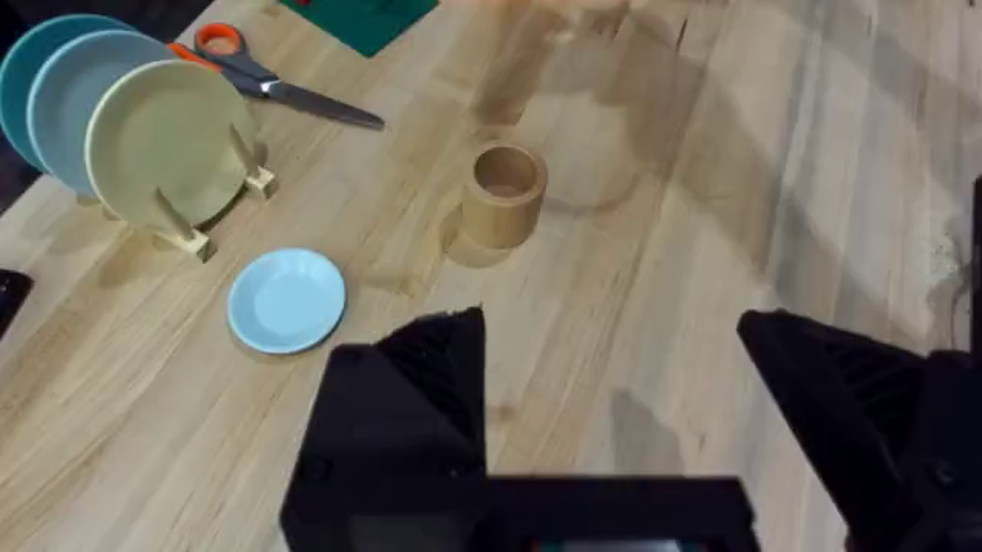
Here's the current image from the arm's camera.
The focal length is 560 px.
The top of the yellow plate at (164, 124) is 11.4 cm above the table.
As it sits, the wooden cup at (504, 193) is 5.7 cm tall.
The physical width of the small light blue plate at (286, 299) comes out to 7.8 cm.
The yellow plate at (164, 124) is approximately 10.7 cm in width.
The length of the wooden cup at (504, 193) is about 7.5 cm.
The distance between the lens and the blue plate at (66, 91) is 34.0 cm.
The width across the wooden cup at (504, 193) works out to 5.3 cm.
